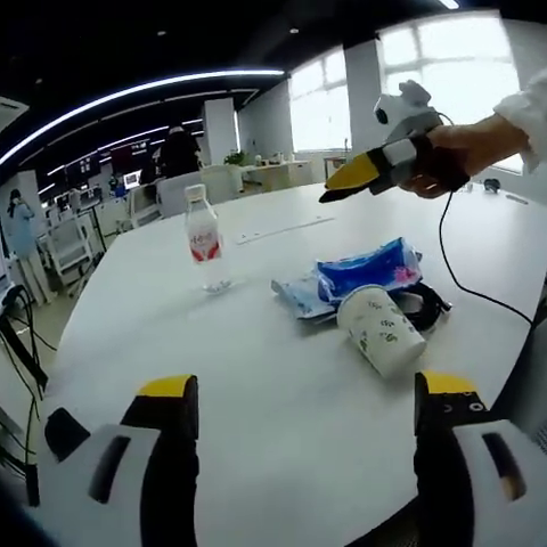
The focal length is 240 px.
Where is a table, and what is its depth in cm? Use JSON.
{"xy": [276, 376], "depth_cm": 23.2}
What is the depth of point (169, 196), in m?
1.08
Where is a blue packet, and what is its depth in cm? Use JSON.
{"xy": [369, 271], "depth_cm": 31.8}
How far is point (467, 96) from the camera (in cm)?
146.7
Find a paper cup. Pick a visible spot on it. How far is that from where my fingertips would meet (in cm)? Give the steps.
Where the fingertips would meet: at (301, 363), depth ~ 12.4 cm
Paper cup: at (381, 331), depth ~ 20.5 cm
Forward = object depth - fingertip depth = 20.5 - 12.4 = 8.1 cm
Right of the fingertips ~ 7.0 cm
Down from the fingertips ~ 0.4 cm
Total distance = sqrt(forward**2 + right**2 + down**2) = sqrt(8.1**2 + 7.0**2 + 0.4**2) = 10.7 cm
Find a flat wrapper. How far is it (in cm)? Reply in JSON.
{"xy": [299, 299], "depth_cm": 31.9}
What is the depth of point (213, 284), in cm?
36.8
